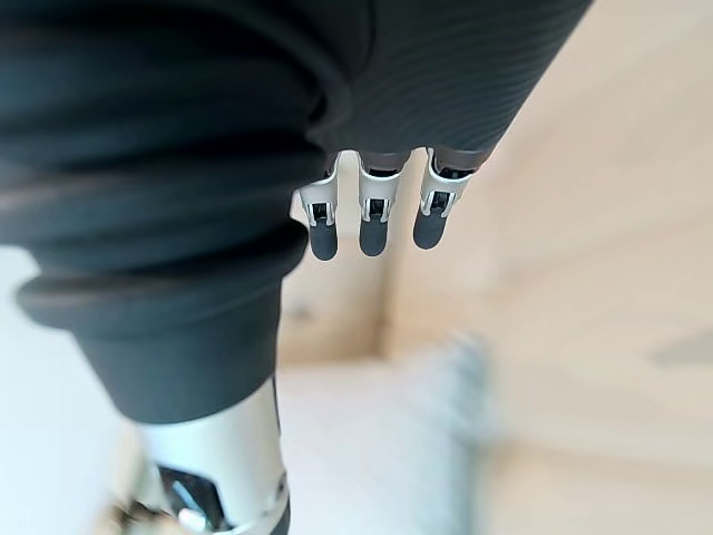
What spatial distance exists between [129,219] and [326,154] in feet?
0.147

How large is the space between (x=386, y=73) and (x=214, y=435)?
7.9cm

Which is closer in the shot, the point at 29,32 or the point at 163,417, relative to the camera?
the point at 29,32

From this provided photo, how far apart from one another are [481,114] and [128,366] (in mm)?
90

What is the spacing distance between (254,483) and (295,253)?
55 millimetres

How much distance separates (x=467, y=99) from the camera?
7.3 cm

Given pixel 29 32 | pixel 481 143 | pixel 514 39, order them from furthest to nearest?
1. pixel 481 143
2. pixel 514 39
3. pixel 29 32

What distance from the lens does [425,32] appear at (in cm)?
5.7

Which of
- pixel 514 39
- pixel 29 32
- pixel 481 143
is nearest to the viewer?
pixel 29 32

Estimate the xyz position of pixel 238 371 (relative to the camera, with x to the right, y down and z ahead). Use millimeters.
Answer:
(-22, 18, 66)

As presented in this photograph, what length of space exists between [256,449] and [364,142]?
0.079 m

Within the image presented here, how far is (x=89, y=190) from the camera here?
0.164 ft

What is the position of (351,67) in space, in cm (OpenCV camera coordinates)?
(0.0, -3.9, 6.2)

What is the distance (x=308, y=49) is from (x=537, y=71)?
0.156ft

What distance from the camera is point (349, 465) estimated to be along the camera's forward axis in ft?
1.622

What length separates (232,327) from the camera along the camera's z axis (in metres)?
0.062

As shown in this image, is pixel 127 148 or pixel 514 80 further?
pixel 514 80

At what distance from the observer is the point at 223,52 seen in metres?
0.049

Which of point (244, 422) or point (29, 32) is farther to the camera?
point (244, 422)

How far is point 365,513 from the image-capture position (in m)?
0.432

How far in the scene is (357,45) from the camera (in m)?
0.058

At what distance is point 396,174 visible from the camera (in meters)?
0.145

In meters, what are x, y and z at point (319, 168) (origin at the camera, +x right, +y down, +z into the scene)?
(-0.006, -0.023, 0.070)
